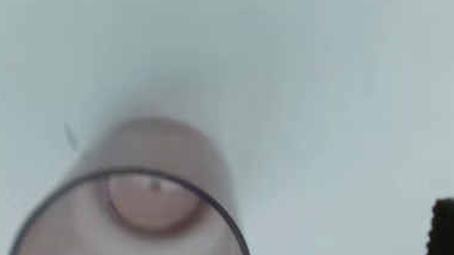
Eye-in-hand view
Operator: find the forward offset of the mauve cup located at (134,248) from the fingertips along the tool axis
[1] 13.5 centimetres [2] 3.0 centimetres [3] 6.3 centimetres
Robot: [1]
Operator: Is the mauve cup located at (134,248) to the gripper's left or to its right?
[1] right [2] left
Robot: [2]
